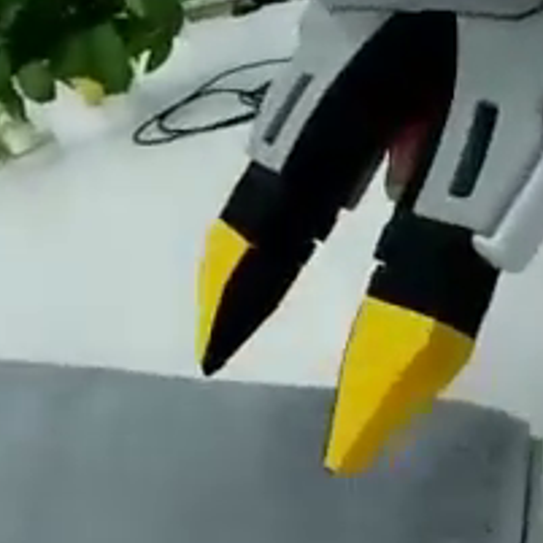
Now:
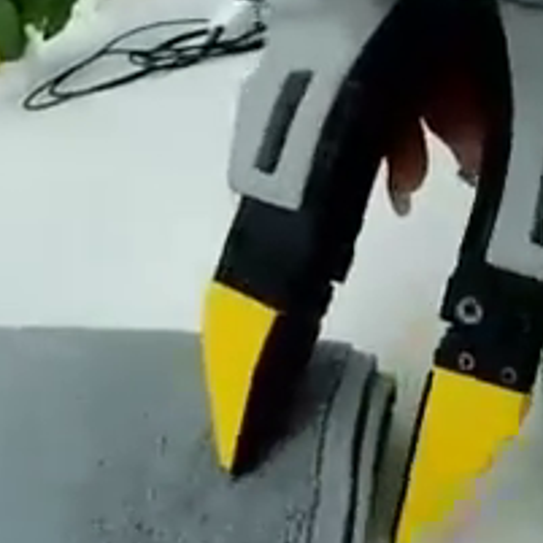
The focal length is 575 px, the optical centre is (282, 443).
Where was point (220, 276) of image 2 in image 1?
moved
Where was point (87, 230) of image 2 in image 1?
hidden
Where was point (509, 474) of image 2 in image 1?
out of view
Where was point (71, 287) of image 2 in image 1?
hidden
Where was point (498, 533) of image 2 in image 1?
out of view
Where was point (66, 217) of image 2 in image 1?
hidden
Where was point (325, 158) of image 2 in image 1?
moved
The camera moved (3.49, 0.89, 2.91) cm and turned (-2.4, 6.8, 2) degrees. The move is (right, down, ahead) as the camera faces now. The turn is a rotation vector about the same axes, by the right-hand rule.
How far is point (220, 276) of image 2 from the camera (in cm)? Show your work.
Same point in image 1: it moved, so can't triangulate
Depth by eye ~ 13.7 cm
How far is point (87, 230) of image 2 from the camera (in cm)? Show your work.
Same point in image 1: hidden, so can't triangulate
Depth by eye ~ 28.2 cm
